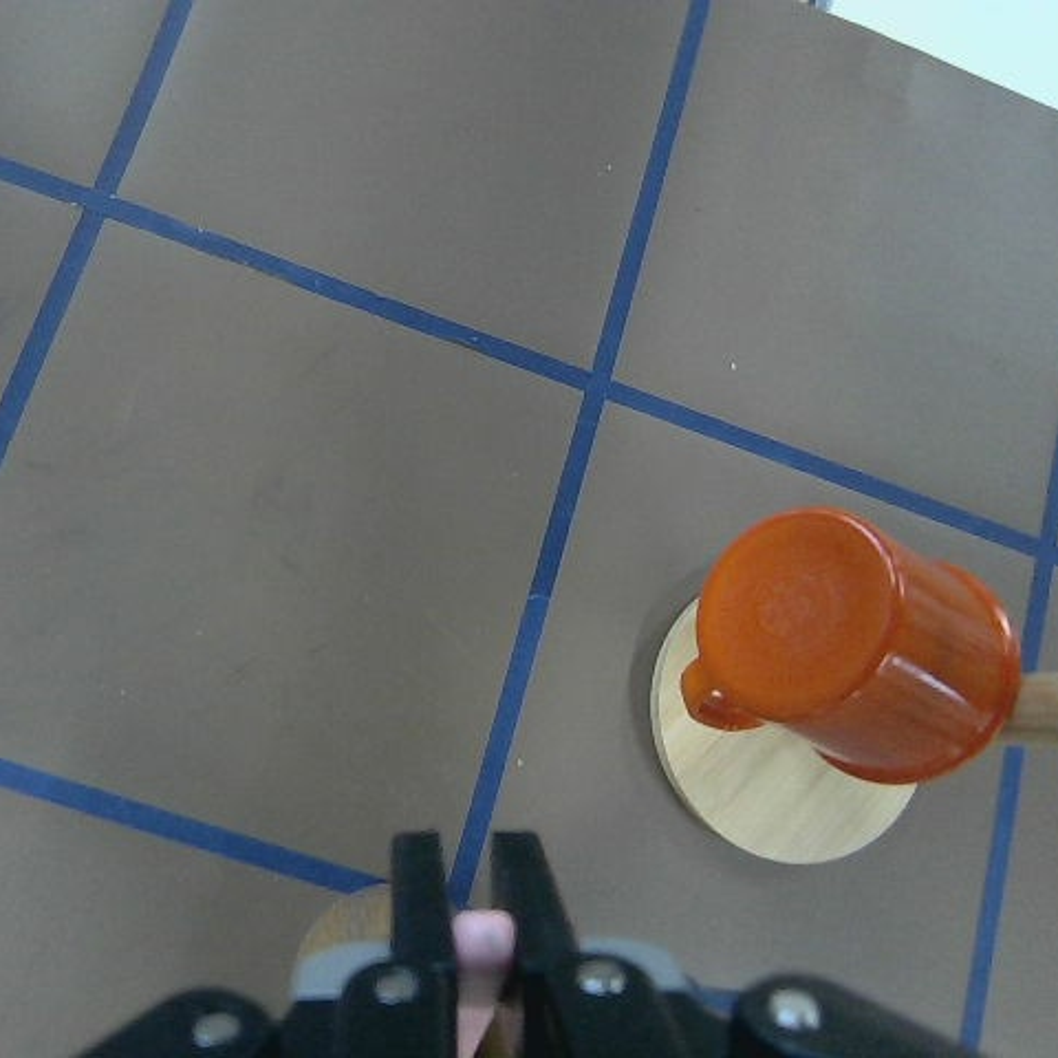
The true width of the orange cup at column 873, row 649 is 9.6 centimeters.
